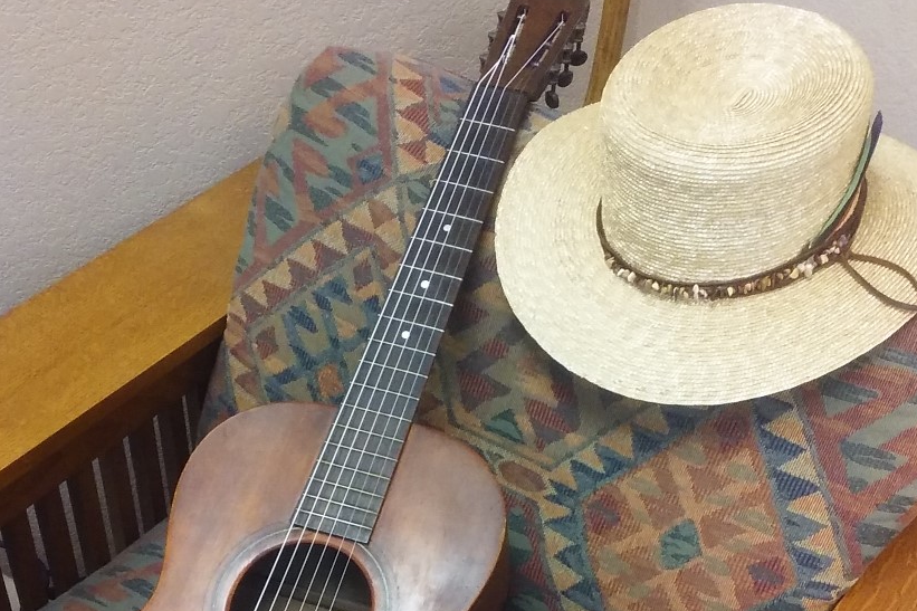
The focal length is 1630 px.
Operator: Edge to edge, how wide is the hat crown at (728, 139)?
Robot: approx. 17.9 cm
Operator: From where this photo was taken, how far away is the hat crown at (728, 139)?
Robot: approx. 110.9 cm
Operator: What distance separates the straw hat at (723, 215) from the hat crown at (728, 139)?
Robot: approx. 5.1 cm
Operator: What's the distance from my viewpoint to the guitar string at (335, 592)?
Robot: approx. 129.8 cm
